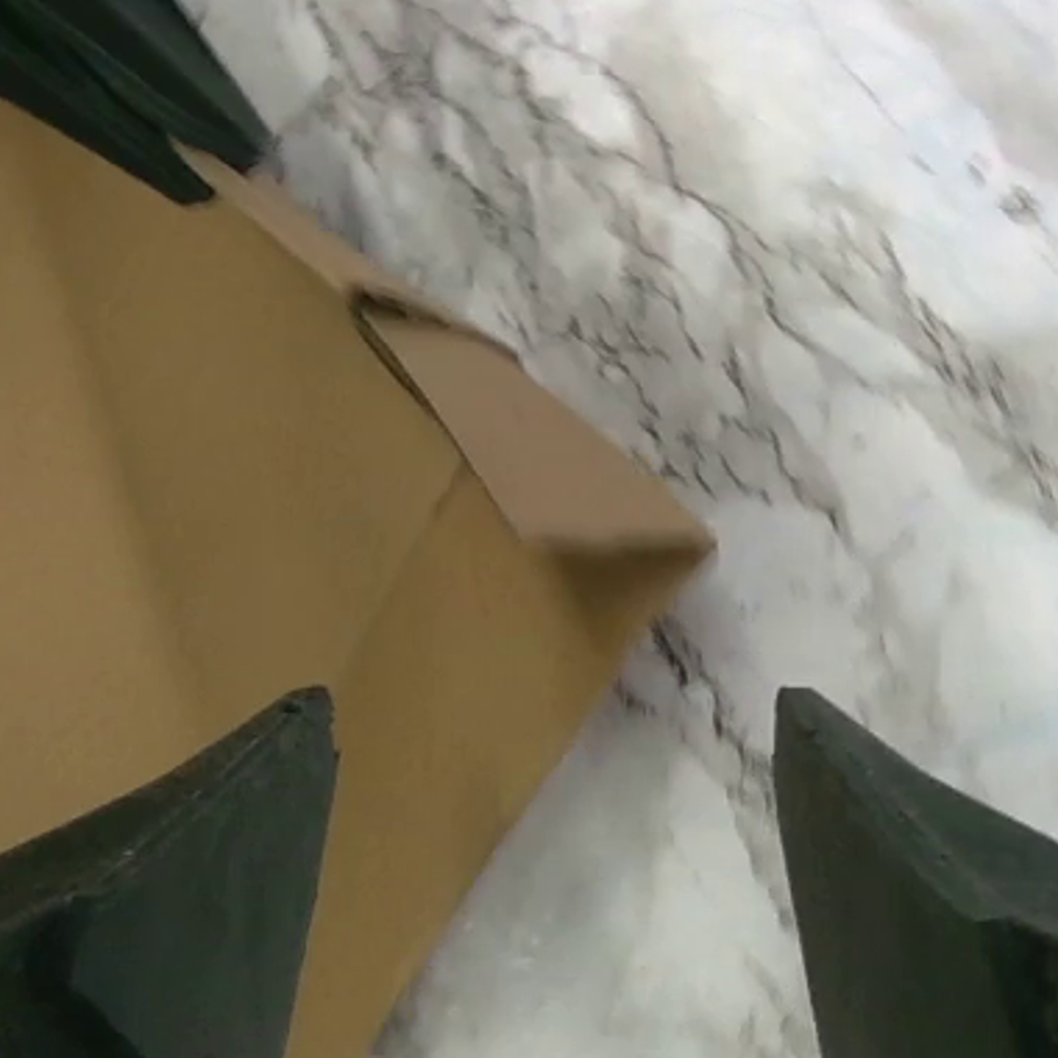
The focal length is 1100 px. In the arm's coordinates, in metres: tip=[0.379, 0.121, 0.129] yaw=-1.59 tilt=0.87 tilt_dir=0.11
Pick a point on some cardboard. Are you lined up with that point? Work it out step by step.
Cardboard: at (87, 466)
Spot straight below the gripper: (645, 651)
Offset right in the image ≈ -0.140 m
Offset up in the image ≈ 0.048 m
Image right, in the arm's axes = (cos(yaw), sin(yaw)) = (cos(-1.59), sin(-1.59)) = (-0.019, -1.000)
Image up, in the arm's axes = (-sin(yaw), cos(yaw)) = (1.000, -0.019)
Move = offset right × image right + offset up × image up = -0.140 × (-0.019, -1.000) + 0.048 × (1.000, -0.019) = (0.051, 0.139) m
New position = tip + move = (0.379, 0.121) + (0.051, 0.139) = (0.430, 0.260) m
Length of the move = √(0.051² + 0.139²) = 0.148 m
Lined up (within 0.02 m)? 0.148 ≥ 0.02, so no
